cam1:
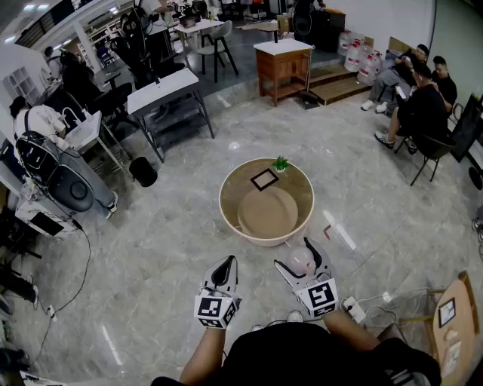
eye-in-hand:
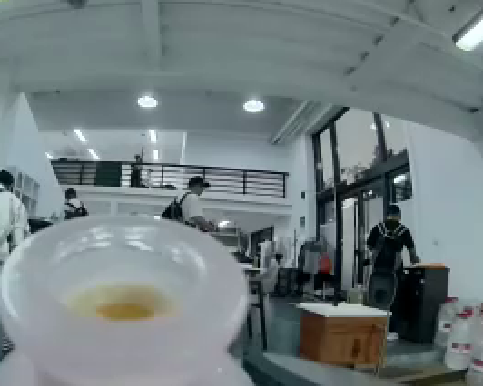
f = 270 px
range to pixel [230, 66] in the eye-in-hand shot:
244 cm
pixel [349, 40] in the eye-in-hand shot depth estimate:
231 cm
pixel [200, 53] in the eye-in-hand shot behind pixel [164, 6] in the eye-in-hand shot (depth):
55 cm
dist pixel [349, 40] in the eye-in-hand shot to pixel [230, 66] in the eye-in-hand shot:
104 cm
